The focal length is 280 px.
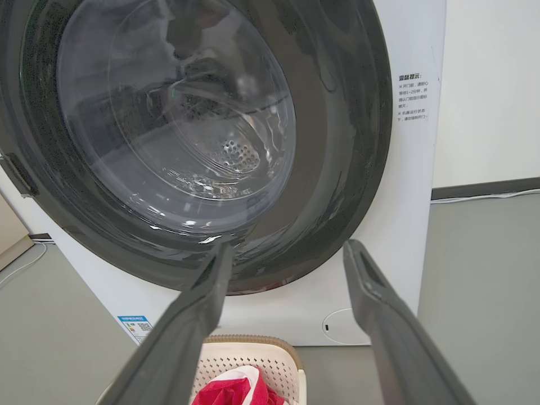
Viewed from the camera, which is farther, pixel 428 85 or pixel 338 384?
pixel 338 384

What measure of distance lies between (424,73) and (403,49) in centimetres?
2.9

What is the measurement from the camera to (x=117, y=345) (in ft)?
2.03

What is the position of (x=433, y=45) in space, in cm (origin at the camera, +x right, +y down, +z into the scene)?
(13.5, -13.0, 21.6)

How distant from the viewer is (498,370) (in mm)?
437

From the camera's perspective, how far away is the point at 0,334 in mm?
724

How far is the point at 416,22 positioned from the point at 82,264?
603 millimetres

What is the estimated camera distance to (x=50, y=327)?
711mm

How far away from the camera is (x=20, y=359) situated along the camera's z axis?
25.19 inches

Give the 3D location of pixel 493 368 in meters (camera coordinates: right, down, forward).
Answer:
(0.387, 0.288, 0.443)

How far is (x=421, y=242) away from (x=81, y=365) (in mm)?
714

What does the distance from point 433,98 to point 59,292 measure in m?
1.03

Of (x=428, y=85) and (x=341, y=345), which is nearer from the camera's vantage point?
(x=428, y=85)

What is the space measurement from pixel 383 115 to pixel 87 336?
78.7cm

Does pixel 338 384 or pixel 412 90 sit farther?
pixel 338 384

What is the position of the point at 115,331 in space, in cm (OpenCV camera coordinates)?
(-36.1, 30.2, 65.2)

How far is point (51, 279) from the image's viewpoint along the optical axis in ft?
2.90

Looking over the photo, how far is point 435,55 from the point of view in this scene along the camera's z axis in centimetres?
22.0

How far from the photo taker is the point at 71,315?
0.73m

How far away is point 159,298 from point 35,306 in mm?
532

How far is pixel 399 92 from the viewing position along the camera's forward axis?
0.24 meters
